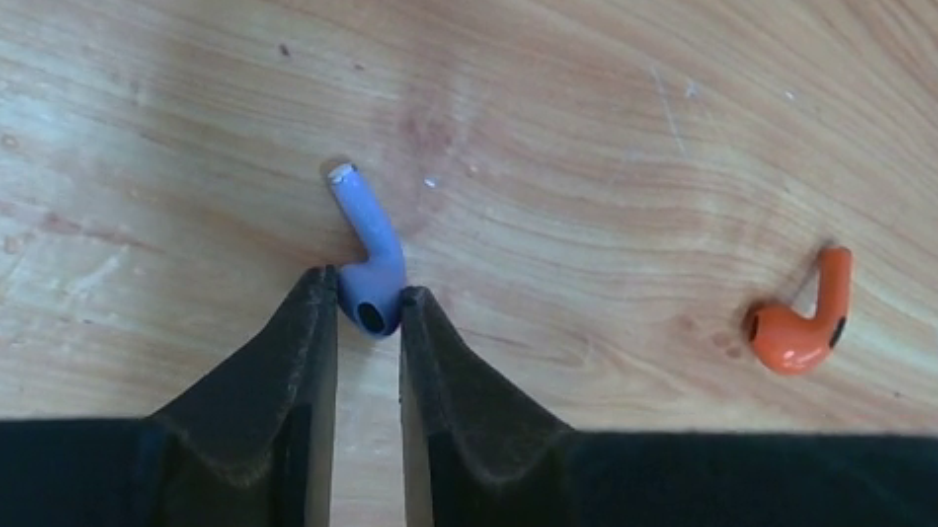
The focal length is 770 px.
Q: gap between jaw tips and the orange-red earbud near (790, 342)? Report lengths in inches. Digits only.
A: 3.9
